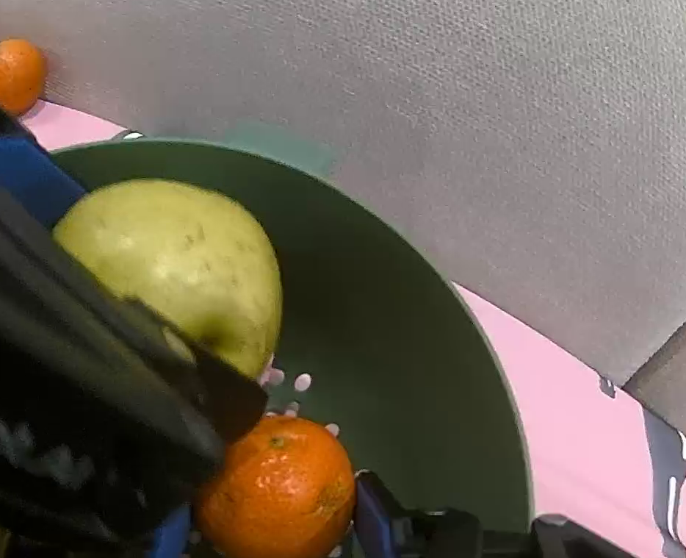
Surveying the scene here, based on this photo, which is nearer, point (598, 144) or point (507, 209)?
point (598, 144)

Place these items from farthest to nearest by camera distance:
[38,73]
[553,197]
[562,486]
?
[38,73] > [553,197] > [562,486]

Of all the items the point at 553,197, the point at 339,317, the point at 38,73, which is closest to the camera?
the point at 339,317

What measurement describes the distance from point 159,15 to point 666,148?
24.3cm

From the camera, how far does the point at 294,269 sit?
18.3cm

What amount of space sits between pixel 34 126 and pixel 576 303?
0.296 meters

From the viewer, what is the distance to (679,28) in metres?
0.189

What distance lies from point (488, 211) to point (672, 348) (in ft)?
0.403

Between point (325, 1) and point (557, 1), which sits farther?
point (325, 1)

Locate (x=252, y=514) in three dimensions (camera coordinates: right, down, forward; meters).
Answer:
(-0.020, 0.054, 0.118)

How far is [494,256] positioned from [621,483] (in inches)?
4.75

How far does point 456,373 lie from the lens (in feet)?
0.517

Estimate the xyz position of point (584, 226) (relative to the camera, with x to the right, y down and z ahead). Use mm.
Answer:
(110, -26, 236)

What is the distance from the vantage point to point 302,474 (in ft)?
0.404

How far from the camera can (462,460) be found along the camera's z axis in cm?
14.8

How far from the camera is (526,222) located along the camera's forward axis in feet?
0.798

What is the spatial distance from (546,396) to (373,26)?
0.179 metres

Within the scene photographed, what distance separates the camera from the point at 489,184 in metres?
0.241

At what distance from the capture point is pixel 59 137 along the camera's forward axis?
0.259 meters

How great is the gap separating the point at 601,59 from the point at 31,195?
0.714ft

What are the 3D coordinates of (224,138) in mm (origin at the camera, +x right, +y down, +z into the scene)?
(-57, -71, 265)

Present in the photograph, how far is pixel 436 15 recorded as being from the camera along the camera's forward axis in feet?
0.703

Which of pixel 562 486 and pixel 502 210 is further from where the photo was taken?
pixel 502 210
